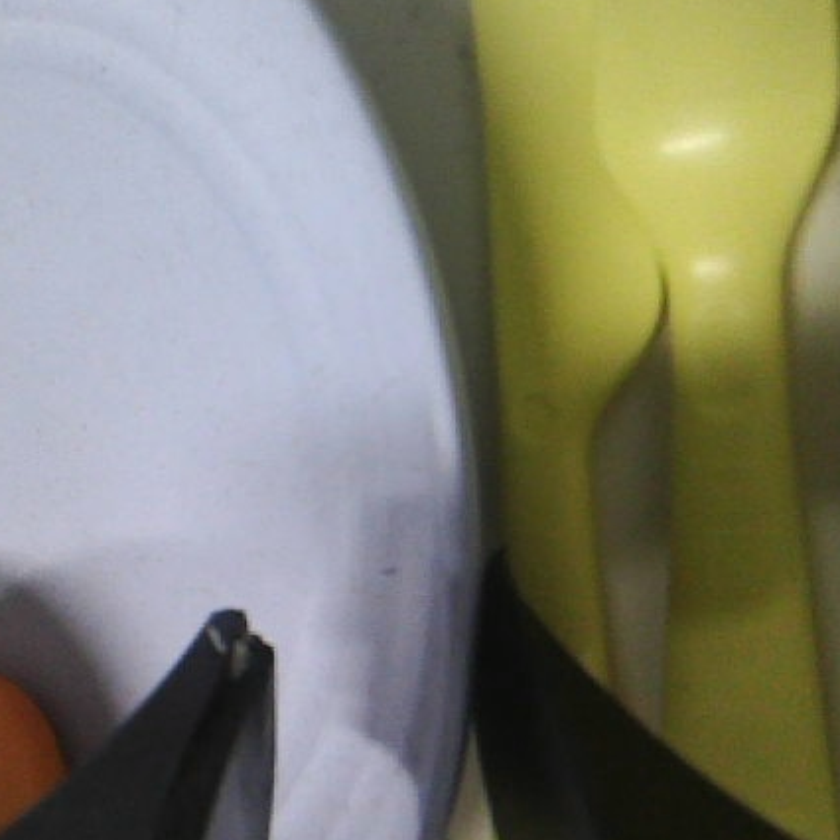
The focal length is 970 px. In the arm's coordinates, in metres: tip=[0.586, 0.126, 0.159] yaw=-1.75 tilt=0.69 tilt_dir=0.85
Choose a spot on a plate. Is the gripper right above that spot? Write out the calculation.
Plate: pixel (89, 375)
Going straight down, the gripper lands at: (442, 648)
Gap right in the picture ≈ -0.066 m
Gap up in the picture ≈ 0.039 m
Picture right, in the arm's axes = (cos(yaw), sin(yaw)) = (cos(-1.75), sin(-1.75)) = (-0.178, -0.984)
Picture up, in the arm's axes = (-sin(yaw), cos(yaw)) = (0.984, -0.178)
Move = gap right * picture right + gap up * picture up = -0.066 * (-0.178, -0.984) + 0.039 * (0.984, -0.178) = (0.050, 0.058) m
New position = tip + move = (0.586, 0.126) + (0.050, 0.058) = (0.636, 0.184) m
Length of the move = sqrt(0.050^2 + 0.058^2) = 0.077 m
Lined up (within 0.02 m)? 0.077 >= 0.02, so no
